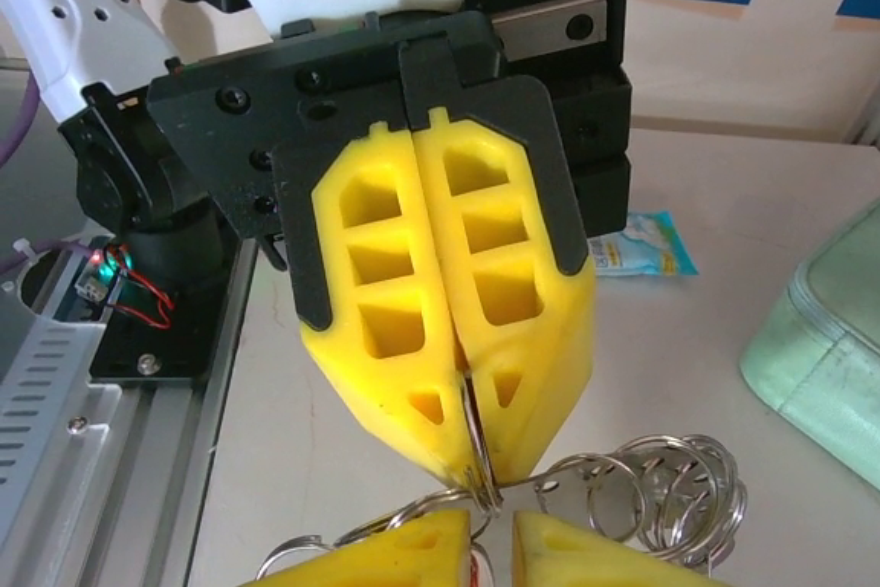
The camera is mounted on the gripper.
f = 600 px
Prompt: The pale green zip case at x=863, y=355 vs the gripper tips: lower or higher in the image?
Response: higher

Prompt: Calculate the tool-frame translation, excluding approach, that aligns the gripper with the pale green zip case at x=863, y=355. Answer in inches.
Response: right by 8.9 in and down by 4.2 in

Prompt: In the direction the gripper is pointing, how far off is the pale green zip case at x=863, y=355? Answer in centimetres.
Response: 24.8 cm

